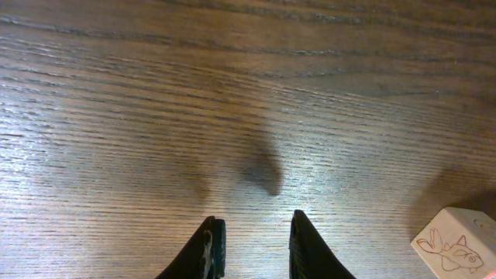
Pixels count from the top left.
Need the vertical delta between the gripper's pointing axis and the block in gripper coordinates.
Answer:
down: 2.6 centimeters
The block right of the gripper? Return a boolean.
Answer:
true
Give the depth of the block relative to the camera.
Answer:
12.0 centimeters
